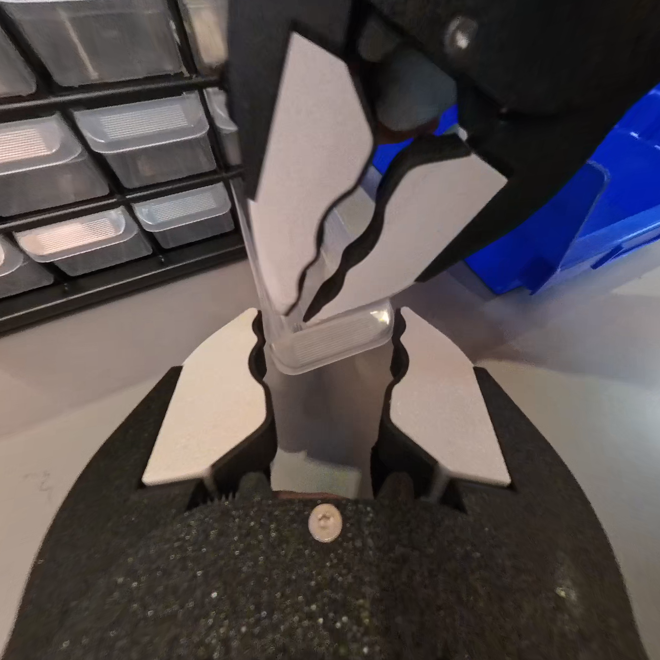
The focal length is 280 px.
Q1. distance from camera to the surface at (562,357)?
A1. 19.1 centimetres

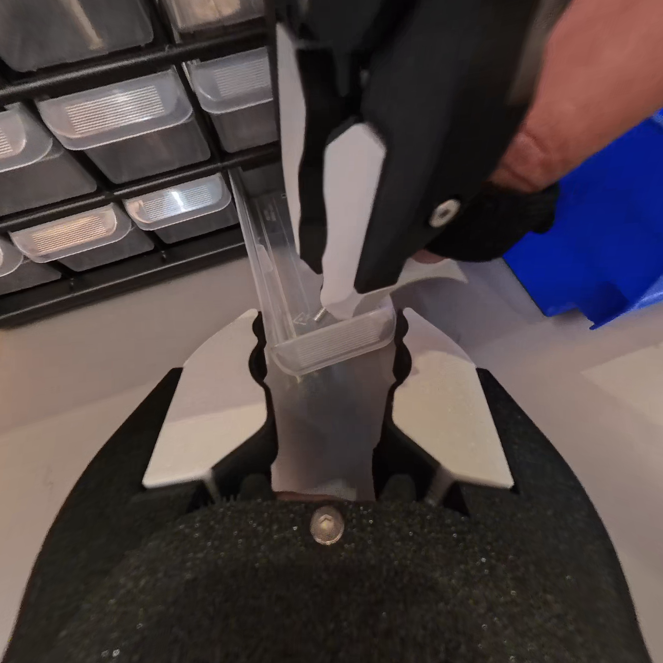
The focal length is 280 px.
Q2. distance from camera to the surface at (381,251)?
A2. 6.3 centimetres

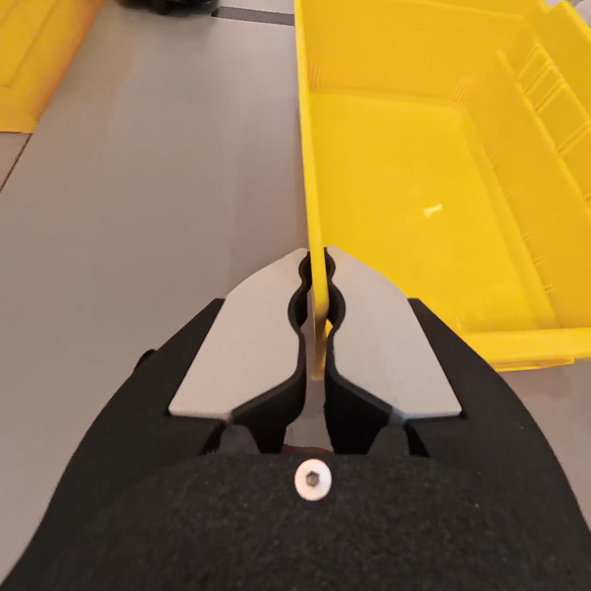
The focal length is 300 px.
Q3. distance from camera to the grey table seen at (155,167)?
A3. 25.8 centimetres

